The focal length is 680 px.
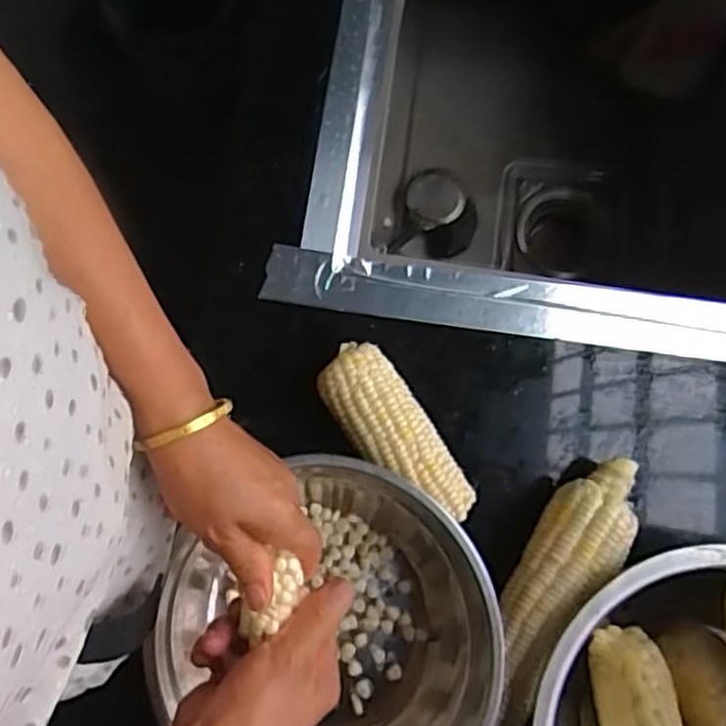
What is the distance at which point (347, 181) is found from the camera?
593 mm

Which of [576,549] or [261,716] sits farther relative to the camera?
[576,549]

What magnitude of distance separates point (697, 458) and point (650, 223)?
33.3cm

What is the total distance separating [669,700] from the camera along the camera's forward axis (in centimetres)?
51.6

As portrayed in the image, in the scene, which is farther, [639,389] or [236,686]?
[639,389]

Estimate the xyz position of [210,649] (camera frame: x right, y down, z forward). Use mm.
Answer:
(-92, 162, 406)

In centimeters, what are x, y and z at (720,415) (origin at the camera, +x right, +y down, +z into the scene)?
(27.3, 3.5, 60.4)

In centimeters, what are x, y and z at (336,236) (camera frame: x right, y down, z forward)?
(-2.7, -11.0, 57.8)

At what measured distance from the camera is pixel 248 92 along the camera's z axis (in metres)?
1.25

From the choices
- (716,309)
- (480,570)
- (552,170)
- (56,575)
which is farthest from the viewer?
(552,170)

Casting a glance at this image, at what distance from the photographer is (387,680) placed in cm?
53.4

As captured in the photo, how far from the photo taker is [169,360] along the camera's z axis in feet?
1.17

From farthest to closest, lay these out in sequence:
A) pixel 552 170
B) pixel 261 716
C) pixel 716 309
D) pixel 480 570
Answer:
pixel 552 170 > pixel 716 309 > pixel 480 570 > pixel 261 716

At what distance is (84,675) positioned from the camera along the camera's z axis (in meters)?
0.38

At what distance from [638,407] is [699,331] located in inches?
3.29

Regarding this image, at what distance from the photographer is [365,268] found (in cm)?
57.6

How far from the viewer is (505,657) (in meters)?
0.49

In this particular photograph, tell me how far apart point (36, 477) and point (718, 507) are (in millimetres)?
527

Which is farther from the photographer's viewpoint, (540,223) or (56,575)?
(540,223)

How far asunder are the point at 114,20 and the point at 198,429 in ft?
3.90

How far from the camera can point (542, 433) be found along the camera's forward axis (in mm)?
580

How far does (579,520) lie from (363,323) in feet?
0.68

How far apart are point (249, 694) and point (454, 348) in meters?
0.31
